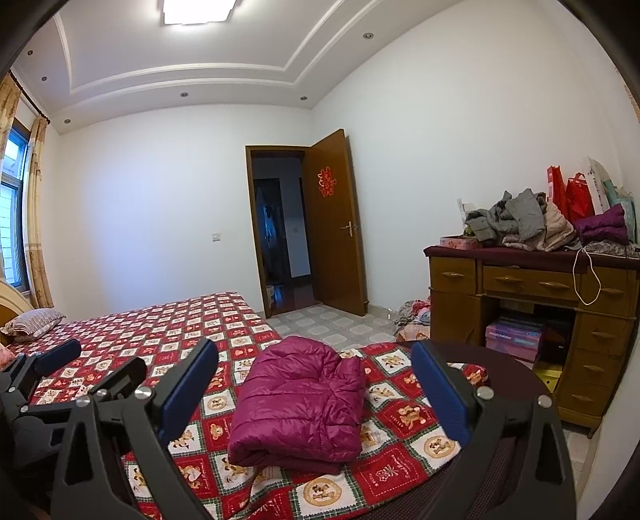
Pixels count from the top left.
For my depth test, please say which of pixel (479, 179) and pixel (197, 196) is the farther object. Reply in plain English.
=> Of pixel (479, 179) and pixel (197, 196), the more distant from the viewpoint is pixel (197, 196).
What's the camera's distance to pixel (211, 214), in meters? Reply in plain English.
=> The camera is separated from pixel (211, 214) by 2.53 m.
What is the depth value of pixel (237, 147), in meters? Reply in plain English.
=> Pixel (237, 147) has a depth from the camera of 2.57 m.
how far away is pixel (209, 167) from the camera in this shot
Use meters. Reply in plain English.
=> From where the picture was taken, pixel (209, 167) is about 2.45 m away.
Could you estimate how far pixel (297, 73) is from the camera, in meters? Reply in plain English.
=> Pixel (297, 73) is at a depth of 2.11 m.
